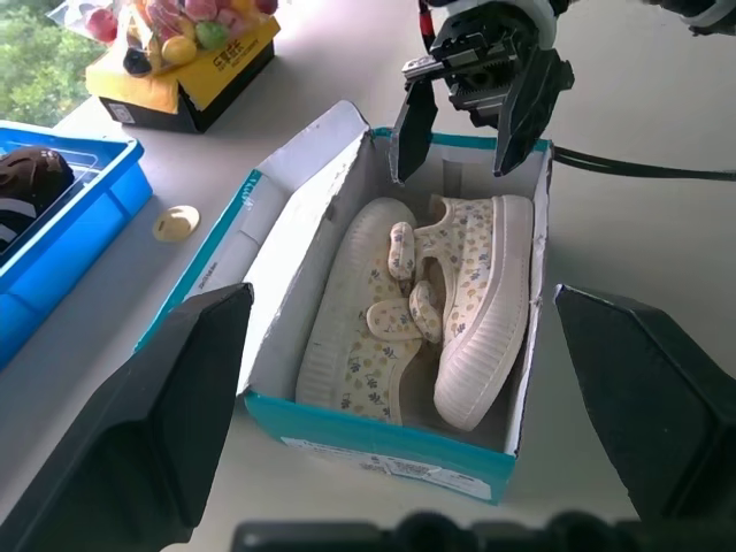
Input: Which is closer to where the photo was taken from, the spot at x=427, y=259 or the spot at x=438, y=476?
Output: spot at x=438, y=476
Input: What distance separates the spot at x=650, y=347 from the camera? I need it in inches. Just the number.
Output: 2.8
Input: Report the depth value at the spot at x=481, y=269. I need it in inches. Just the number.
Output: 9.8
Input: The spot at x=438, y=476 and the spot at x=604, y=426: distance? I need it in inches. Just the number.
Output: 6.3
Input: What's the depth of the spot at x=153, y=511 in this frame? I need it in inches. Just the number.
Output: 2.6
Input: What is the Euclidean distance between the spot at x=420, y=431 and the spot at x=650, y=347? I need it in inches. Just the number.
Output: 5.5
